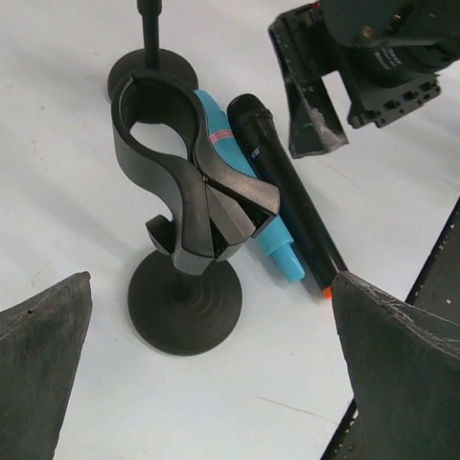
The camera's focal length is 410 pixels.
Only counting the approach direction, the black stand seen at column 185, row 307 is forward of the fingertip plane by 114mm.
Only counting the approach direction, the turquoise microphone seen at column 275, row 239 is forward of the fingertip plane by 176mm.
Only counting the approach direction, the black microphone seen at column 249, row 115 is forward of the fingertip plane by 299mm.
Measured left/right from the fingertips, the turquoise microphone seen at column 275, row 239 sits 62mm to the right.
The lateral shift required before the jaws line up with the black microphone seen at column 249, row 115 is 40mm to the right.
